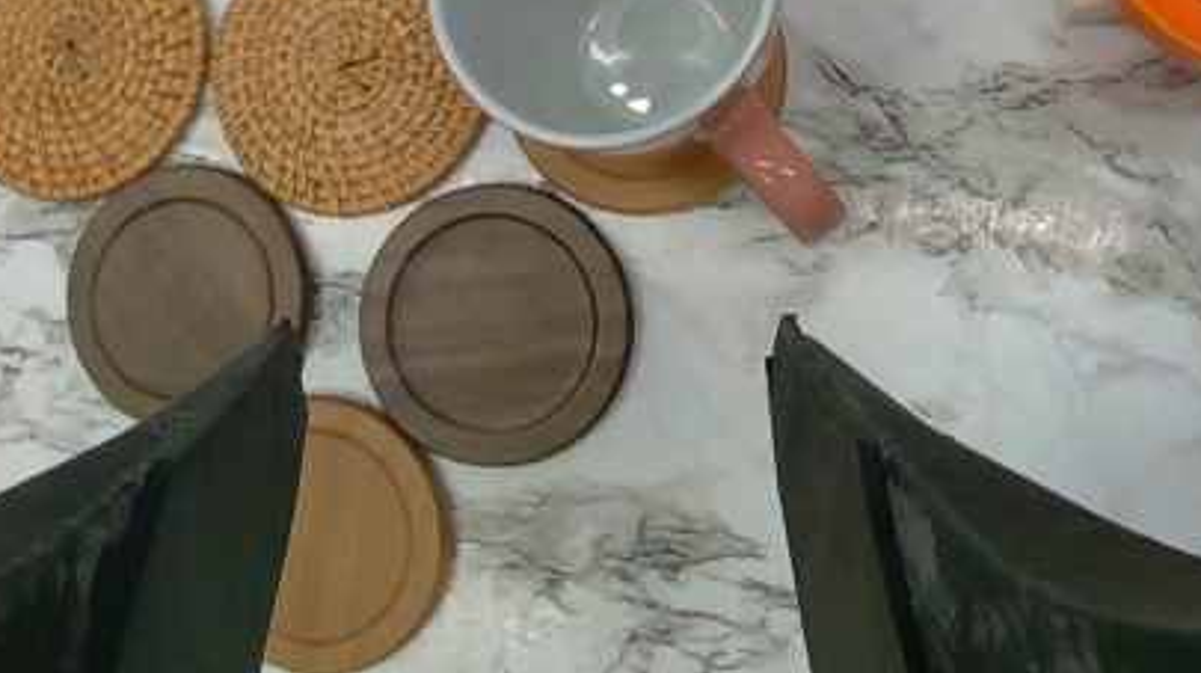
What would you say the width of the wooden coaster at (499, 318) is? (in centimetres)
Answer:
8.8 cm
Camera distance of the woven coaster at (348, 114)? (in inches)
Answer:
15.2 in
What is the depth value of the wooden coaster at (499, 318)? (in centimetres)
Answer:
37.1 cm
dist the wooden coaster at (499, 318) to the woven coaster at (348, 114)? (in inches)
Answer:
3.3 in
